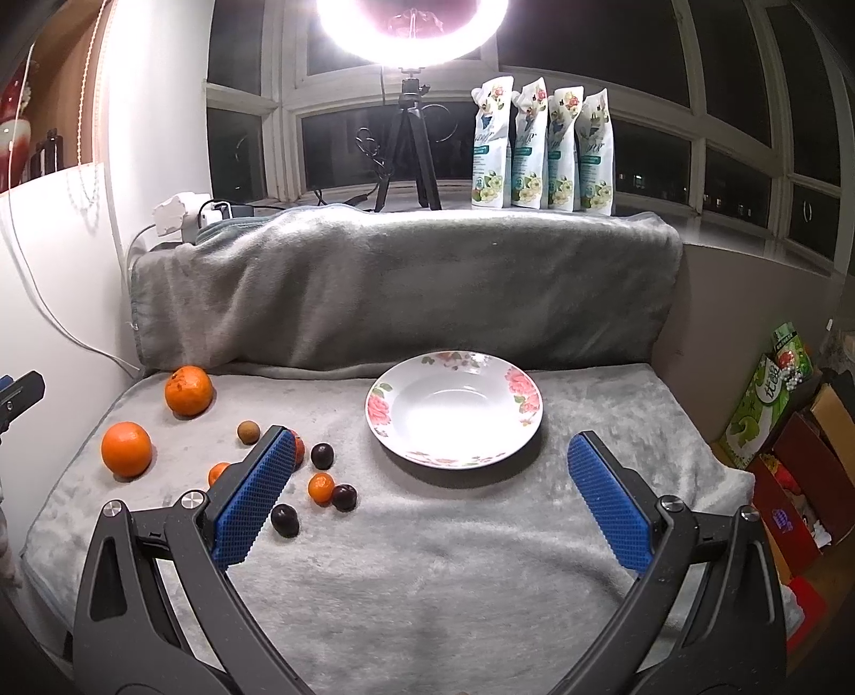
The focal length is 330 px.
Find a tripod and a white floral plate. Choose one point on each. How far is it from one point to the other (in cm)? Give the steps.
Tripod: pixel (407, 119), depth ~ 37.8 cm
White floral plate: pixel (441, 409), depth ~ 35.4 cm
Gap across the image ~ 37.8 cm
Depth gap = 37.8 - 35.4 = 2.4 cm
Total distance = sqrt(gap across the image**2 + depth gap**2) = sqrt(37.8**2 + 2.4**2) = 37.9 cm
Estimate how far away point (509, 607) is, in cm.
16.2
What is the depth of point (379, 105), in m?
0.888
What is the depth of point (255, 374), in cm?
42.7
